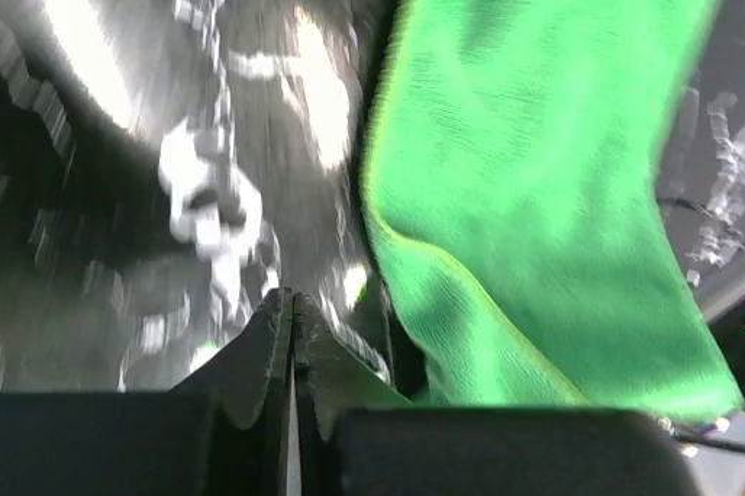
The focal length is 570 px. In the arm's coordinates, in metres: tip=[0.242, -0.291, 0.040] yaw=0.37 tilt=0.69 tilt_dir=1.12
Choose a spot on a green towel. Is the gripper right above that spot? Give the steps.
Green towel: at (561, 0)
Where the gripper would land: (245, 267)
Gap right in the picture ≈ 0.108 m
Gap up in the picture ≈ 0.075 m
Picture right, in the arm's axes = (cos(yaw), sin(yaw)) = (cos(0.37), sin(0.37)) = (0.932, 0.362)
Picture up, in the arm's axes = (-sin(yaw), cos(yaw)) = (-0.362, 0.932)
Move = gap right × picture right + gap up × picture up = 0.108 × (0.932, 0.362) + 0.075 × (-0.362, 0.932) = (0.074, 0.109) m
Target = tip + move = (0.242, -0.291) + (0.074, 0.109) = (0.316, -0.182) m
Length of the move = √(0.074² + 0.109²) = 0.132 m
Lined up (within 0.02 m)? 0.132 ≥ 0.02, so no
